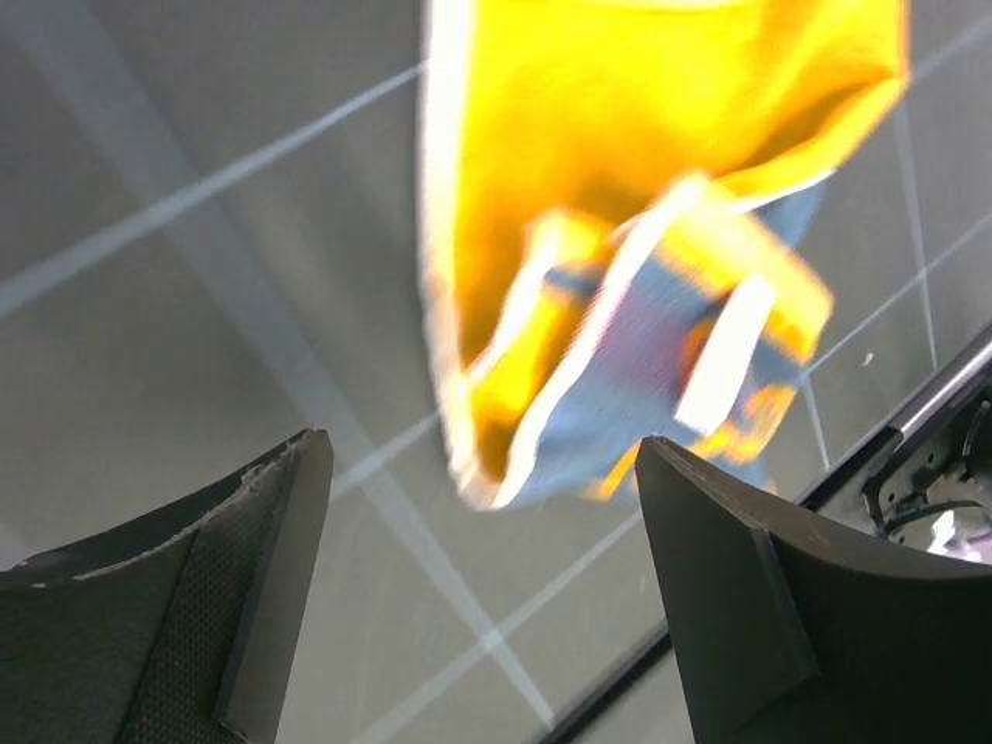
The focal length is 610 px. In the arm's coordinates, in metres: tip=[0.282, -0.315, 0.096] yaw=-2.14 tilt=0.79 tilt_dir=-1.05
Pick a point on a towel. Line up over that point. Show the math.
Towel: at (586, 256)
Where the gripper would land: (389, 384)
Gap right in the picture ≈ 0.052 m
Gap up in the picture ≈ 0.046 m
Picture right, in the arm's axes = (cos(yaw), sin(yaw)) = (cos(-2.14), sin(-2.14)) = (-0.539, -0.842)
Picture up, in the arm's axes = (-sin(yaw), cos(yaw)) = (0.842, -0.539)
Move = gap right × picture right + gap up × picture up = 0.052 × (-0.539, -0.842) + 0.046 × (0.842, -0.539) = (0.011, -0.069) m
New position = tip + move = (0.282, -0.315) + (0.011, -0.069) = (0.293, -0.384) m
Length of the move = √(0.011² + (-0.069)²) = 0.070 m
Lined up already (within 0.02 m)? 0.070 ≥ 0.02, so no
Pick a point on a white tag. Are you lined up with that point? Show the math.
White tag: at (718, 375)
Where the gripper would land: (389, 384)
Gap right in the picture ≈ 0.096 m
Gap up in the picture ≈ 0.007 m
Picture right, in the arm's axes = (cos(yaw), sin(yaw)) = (cos(-2.14), sin(-2.14)) = (-0.539, -0.842)
Picture up, in the arm's axes = (-sin(yaw), cos(yaw)) = (0.842, -0.539)
Move = gap right × picture right + gap up × picture up = 0.096 × (-0.539, -0.842) + 0.007 × (0.842, -0.539) = (-0.046, -0.085) m
New position = tip + move = (0.282, -0.315) + (-0.046, -0.085) = (0.236, -0.400) m
Length of the move = √((-0.046)² + (-0.085)²) = 0.097 m
Lined up (within 0.02 m)? 0.097 ≥ 0.02, so no
